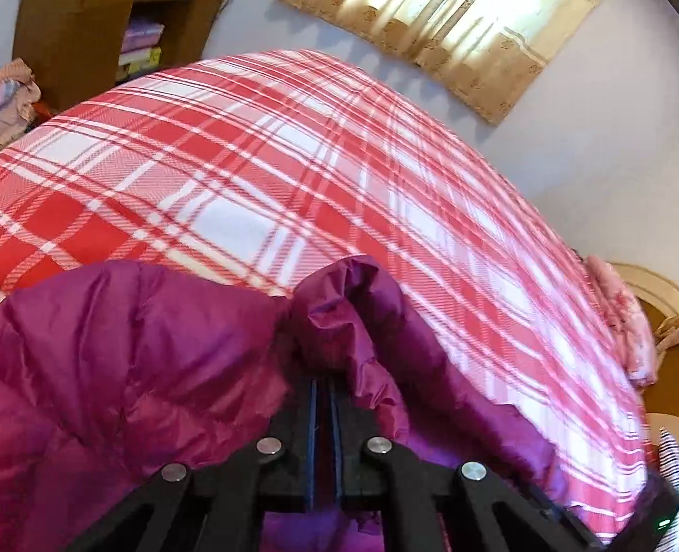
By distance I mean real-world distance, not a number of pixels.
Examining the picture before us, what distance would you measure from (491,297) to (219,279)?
28.5cm

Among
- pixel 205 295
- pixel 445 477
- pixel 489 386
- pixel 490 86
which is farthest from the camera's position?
pixel 490 86

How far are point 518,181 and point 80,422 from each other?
90.16 inches

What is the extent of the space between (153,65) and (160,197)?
1817 millimetres

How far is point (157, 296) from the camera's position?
0.358 feet

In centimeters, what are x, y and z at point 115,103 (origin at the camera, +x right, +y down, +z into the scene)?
(-20.4, -16.9, 19.8)

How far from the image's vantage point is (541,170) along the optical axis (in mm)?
1683

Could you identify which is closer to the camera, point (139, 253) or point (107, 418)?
point (107, 418)

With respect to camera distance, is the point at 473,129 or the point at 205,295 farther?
the point at 473,129

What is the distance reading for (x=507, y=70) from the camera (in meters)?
1.31

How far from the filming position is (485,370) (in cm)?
23.4

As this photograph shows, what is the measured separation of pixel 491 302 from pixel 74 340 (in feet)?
1.15

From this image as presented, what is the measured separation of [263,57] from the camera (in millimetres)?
475

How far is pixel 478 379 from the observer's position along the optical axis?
0.22 meters

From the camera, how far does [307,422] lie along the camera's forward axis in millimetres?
85

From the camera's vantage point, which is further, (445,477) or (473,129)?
(473,129)

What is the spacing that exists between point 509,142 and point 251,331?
2.10 meters

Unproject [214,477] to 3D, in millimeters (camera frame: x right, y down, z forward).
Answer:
(-31, 49, 60)

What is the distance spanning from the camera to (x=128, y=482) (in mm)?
73

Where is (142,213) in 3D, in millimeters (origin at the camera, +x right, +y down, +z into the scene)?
(-113, -39, 150)

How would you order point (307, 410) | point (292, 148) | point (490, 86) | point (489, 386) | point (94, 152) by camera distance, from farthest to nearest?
1. point (490, 86)
2. point (292, 148)
3. point (489, 386)
4. point (94, 152)
5. point (307, 410)

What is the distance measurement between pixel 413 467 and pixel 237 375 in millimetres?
80

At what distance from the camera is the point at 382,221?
277 millimetres
